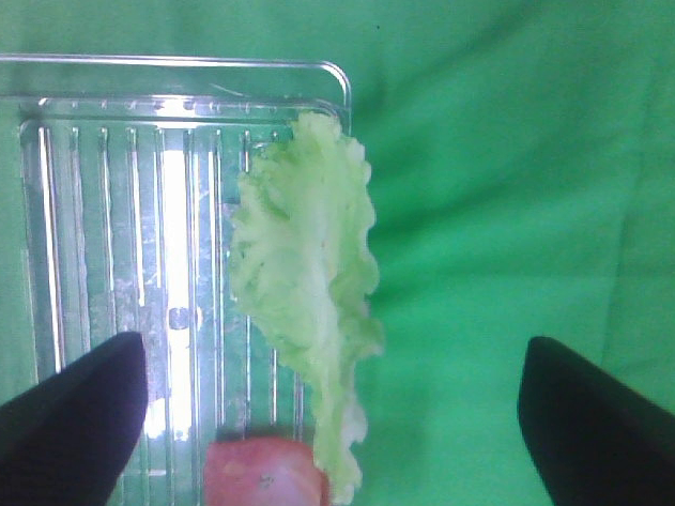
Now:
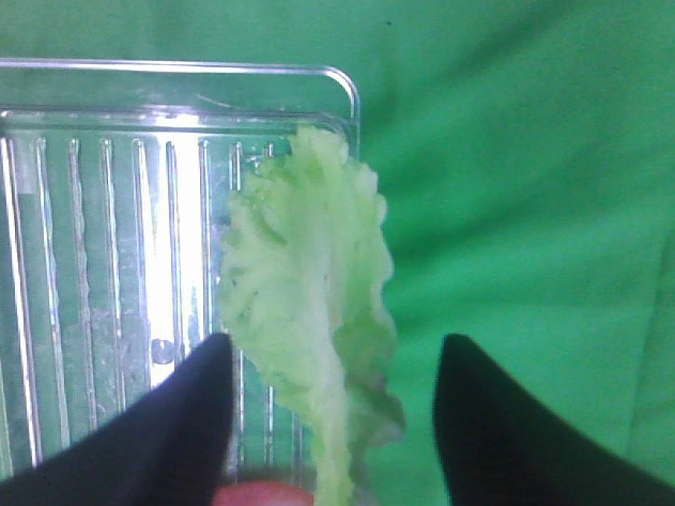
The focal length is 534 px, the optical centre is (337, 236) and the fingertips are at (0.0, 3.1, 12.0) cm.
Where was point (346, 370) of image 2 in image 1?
[339, 314]
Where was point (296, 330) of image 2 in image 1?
[298, 295]
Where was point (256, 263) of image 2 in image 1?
[262, 237]
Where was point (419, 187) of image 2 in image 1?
[406, 171]
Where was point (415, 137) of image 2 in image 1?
[402, 127]
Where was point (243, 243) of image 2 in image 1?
[251, 219]
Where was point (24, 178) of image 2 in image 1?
[58, 163]
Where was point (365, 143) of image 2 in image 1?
[357, 130]
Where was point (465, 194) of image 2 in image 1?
[446, 176]
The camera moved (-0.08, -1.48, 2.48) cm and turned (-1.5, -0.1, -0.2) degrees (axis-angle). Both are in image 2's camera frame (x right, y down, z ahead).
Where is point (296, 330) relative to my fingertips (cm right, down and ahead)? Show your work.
Same point in image 1: (298, 295)
Lens distortion: small
Without the rotation = (298, 295) rotated by (1.5, 0.1, 0.2) degrees = (299, 281)
Disparity in y = 281 - 330 = -49 px
Pixels from centre = 281 - 236 = 45 px
Depth = (focal length * move down - pixels from centre * move ahead) / disparity = (534 * (-1.48) - 45 * 2.48) / (-49) = (-790.32 - 111.6) / (-49) = -901.92 / (-49) = 18.4 cm
Right of the camera = (x - centre x) * depth / focal length = (296 - 337) * 18.4 / 534 = -1.4 cm
Down from the camera = (y - centre y) * depth / focal length = (330 - 236) * 18.4 / 534 = 3.2 cm
Offset = (right, down, depth) - fingertips = (-1.4, 3.2, 18.4) - (0.0, 3.1, 12.0) = (-1.4, 0.1, 6.4) cm
Is that point where the fingertips would close? no
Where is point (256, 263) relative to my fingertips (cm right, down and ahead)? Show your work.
Same point in image 1: (262, 237)
Lens distortion: small
Without the rotation = (262, 237) rotated by (1.5, 0.1, 0.2) degrees = (263, 223)
Disparity in y = 223 - 263 = -40 px
Pixels from centre = 223 - 236 = -13 px
Depth = (focal length * move down - pixels from centre * move ahead) / disparity = (534 * (-1.48) - (-13) * 2.48) / (-40) = (-790.32 - (-32.24)) / (-40) = -758.08 / (-40) = 19.0 cm
Right of the camera = (x - centre x) * depth / focal length = (256 - 337) * 19.0 / 534 = -2.9 cm
Down from the camera = (y - centre y) * depth / focal length = (263 - 236) * 19.0 / 534 = 1.0 cm
Offset = (right, down, depth) - fingertips = (-2.9, 1.0, 19.0) - (0.0, 3.1, 12.0) = (-2.9, -2.1, 7.0) cm
Is that point where the fingertips would close? no
